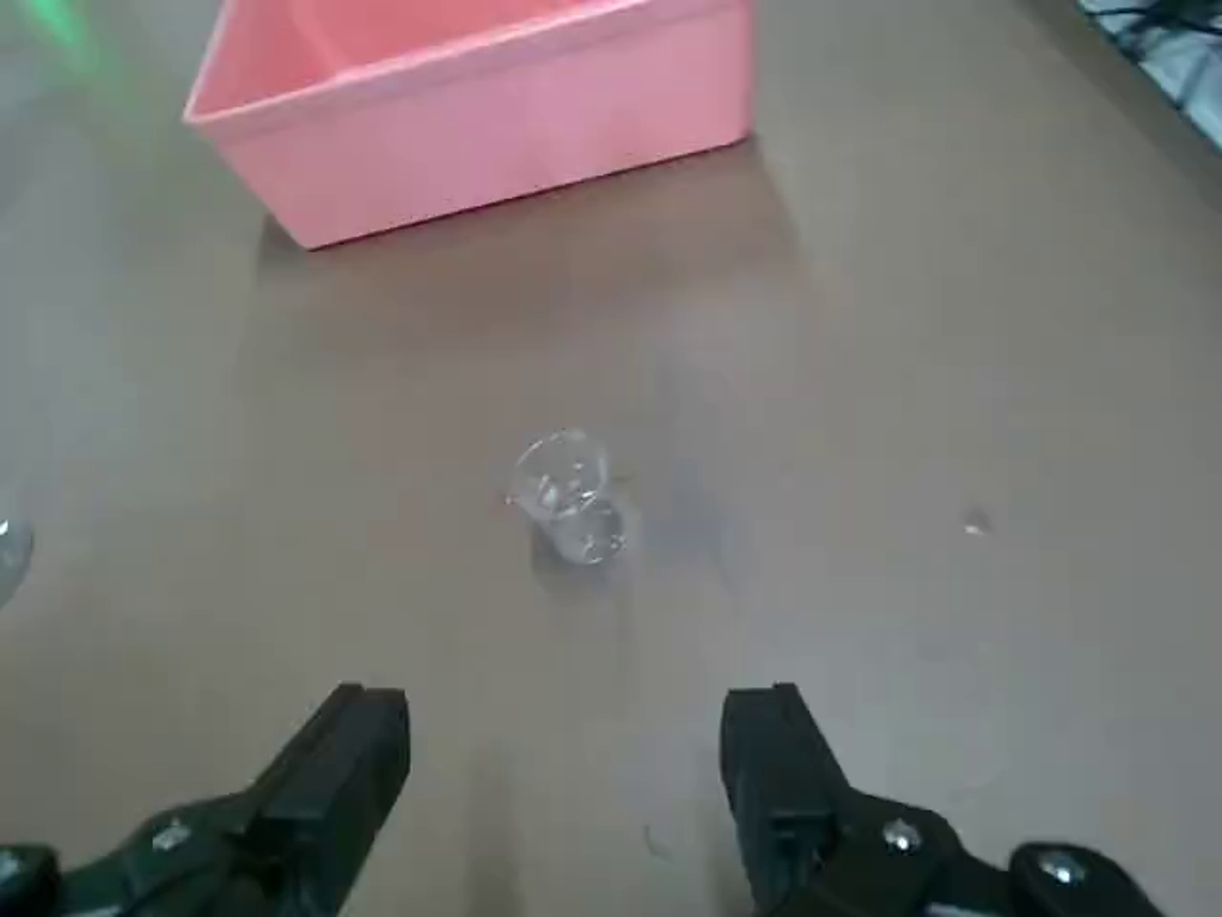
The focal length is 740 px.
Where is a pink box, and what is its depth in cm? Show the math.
Location: (371, 115)
Edge pixels: (188, 124), (749, 124)
Size in the image = 749 - 188 = 561 px
Real size ~ 31.8 cm
Depth = focal length * real size / size in the image = 740 * 31.8 / 561 = 41.9 cm
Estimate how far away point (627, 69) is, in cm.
40.5
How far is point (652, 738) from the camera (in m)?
0.280
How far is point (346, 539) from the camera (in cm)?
35.6
